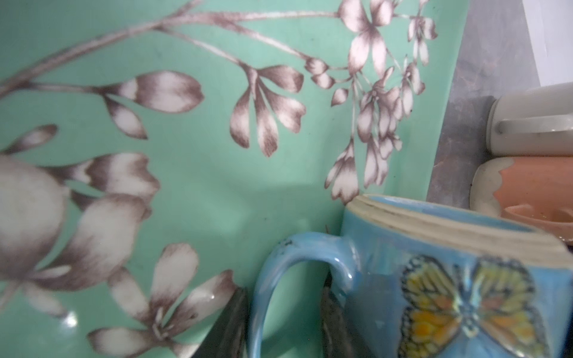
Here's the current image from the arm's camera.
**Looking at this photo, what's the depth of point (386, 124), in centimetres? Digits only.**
14.1

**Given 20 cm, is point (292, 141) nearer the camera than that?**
yes

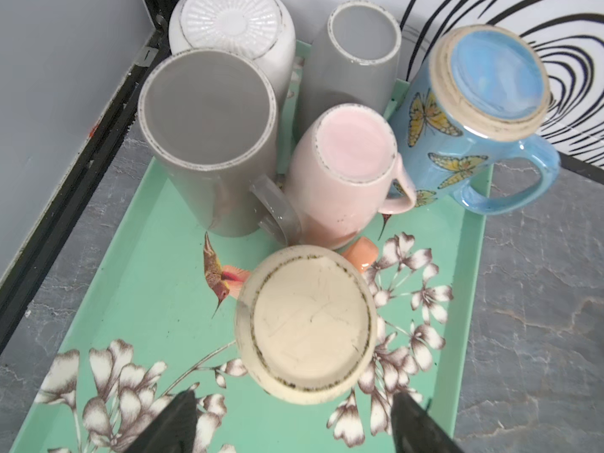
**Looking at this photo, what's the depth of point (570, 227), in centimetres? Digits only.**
30.7

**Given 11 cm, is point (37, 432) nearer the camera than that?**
no

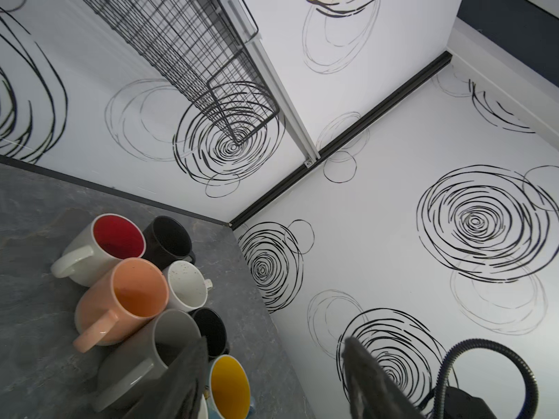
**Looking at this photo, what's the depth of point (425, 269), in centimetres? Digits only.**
69.7

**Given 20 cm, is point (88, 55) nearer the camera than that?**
no

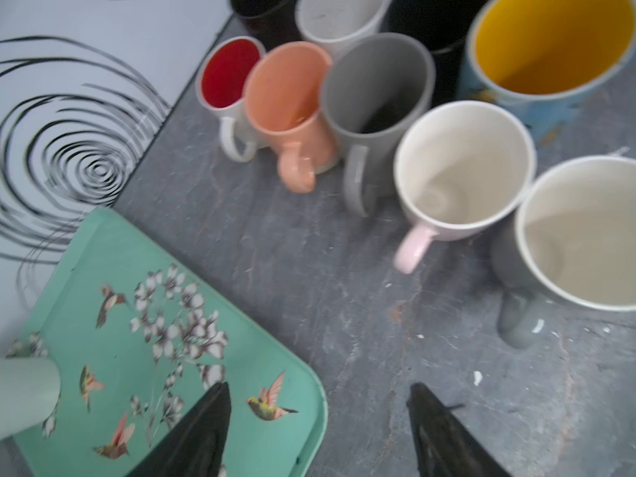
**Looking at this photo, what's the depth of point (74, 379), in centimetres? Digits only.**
36.5

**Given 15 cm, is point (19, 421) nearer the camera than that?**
no

